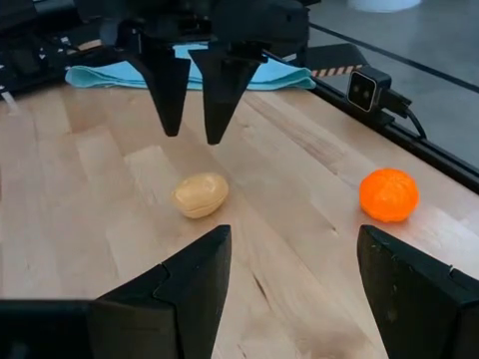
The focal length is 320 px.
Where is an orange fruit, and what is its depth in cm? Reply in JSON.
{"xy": [388, 192], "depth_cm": 28.7}
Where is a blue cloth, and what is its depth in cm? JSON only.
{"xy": [277, 75], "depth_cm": 50.6}
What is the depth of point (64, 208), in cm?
35.3
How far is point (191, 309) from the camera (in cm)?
6.5
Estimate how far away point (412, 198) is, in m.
0.29
